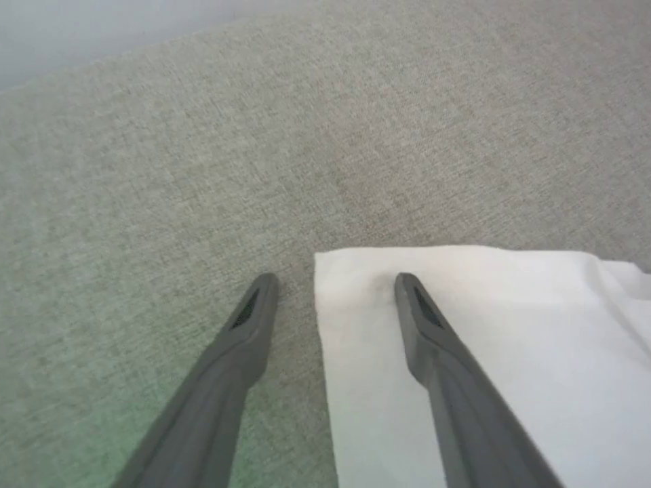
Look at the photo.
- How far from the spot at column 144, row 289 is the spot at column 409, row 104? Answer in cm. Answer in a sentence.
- As the crow flies, the spot at column 409, row 104 to the spot at column 144, row 289 is 11.6 centimeters.
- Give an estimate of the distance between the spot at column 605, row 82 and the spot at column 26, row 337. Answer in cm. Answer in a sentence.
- In the real scene, the spot at column 605, row 82 and the spot at column 26, row 337 are separated by 24.0 centimeters, point to point.
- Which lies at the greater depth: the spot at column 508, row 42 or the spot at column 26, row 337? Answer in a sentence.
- Between the spot at column 26, row 337 and the spot at column 508, row 42, the one that lies farther from the camera is the spot at column 508, row 42.
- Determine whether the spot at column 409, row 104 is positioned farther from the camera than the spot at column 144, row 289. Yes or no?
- Yes
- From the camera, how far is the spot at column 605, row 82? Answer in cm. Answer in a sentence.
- The camera sees the spot at column 605, row 82 at a depth of 13.7 centimeters.
